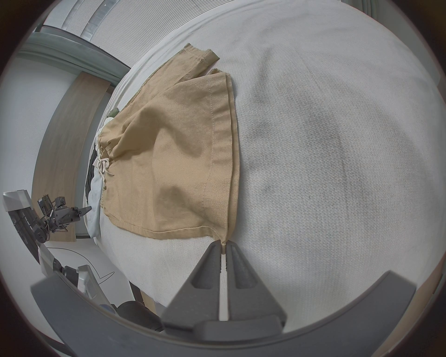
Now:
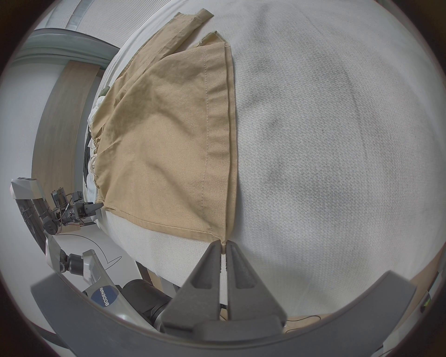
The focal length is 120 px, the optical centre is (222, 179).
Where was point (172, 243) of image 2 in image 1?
[173, 276]
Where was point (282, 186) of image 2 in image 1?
[271, 244]
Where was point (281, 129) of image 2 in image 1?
[273, 197]
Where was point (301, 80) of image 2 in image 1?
[295, 149]
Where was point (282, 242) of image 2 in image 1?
[270, 285]
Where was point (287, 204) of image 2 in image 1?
[274, 258]
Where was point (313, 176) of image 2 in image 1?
[297, 237]
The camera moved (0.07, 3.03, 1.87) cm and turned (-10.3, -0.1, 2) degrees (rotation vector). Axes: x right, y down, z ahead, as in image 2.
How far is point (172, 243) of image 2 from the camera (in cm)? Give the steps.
In image 1: (173, 276)
Lens distortion: too large to triangulate
Estimated depth ≈ 13.2 cm
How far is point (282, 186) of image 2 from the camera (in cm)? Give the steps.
In image 1: (271, 244)
Lens distortion: too large to triangulate
Estimated depth ≈ 7.7 cm
